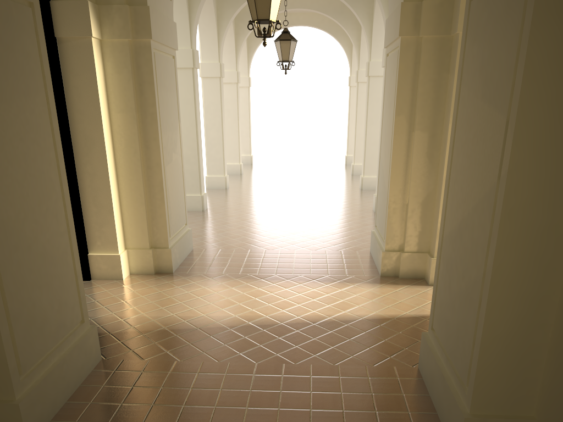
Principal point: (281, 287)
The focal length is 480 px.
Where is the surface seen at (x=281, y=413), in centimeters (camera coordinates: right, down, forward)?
(0, 116, 443)

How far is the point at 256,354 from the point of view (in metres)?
5.50

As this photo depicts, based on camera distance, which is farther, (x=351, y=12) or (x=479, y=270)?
(x=351, y=12)

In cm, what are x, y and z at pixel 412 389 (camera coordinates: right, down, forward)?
(131, 102, 479)

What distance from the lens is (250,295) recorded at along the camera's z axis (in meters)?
7.20

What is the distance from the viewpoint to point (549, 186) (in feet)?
10.1

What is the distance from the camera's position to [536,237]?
3203 millimetres

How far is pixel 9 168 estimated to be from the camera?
376cm

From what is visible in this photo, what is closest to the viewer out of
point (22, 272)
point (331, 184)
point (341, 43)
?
point (22, 272)

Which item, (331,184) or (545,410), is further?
(331,184)

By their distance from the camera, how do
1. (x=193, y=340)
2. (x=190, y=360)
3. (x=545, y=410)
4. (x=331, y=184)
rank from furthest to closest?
1. (x=331, y=184)
2. (x=193, y=340)
3. (x=190, y=360)
4. (x=545, y=410)

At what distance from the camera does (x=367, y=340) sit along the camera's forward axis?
5.80m

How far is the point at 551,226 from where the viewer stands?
10.4 ft

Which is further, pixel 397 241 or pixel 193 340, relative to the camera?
pixel 397 241

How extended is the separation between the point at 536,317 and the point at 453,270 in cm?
91

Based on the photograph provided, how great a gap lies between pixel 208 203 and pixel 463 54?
429 inches

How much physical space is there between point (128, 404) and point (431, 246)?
5.25 metres

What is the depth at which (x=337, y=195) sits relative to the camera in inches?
607

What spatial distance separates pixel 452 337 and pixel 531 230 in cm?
129

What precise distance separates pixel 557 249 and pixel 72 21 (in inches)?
263

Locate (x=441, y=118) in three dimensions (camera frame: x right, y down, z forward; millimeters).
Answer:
(2352, -2479, 7065)

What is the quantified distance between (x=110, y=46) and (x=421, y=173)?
16.3 feet

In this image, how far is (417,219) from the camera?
299 inches
